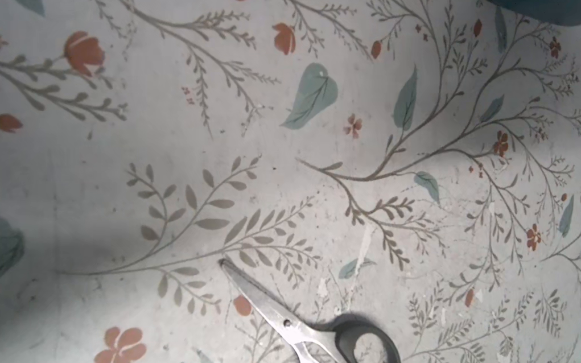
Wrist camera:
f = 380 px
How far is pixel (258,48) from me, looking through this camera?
Roughly 0.158 m.

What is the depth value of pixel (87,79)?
Roughly 0.123 m.

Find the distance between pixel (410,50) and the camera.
Roughly 0.206 m.

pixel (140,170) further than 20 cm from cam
No.

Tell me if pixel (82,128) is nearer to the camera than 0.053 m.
No.

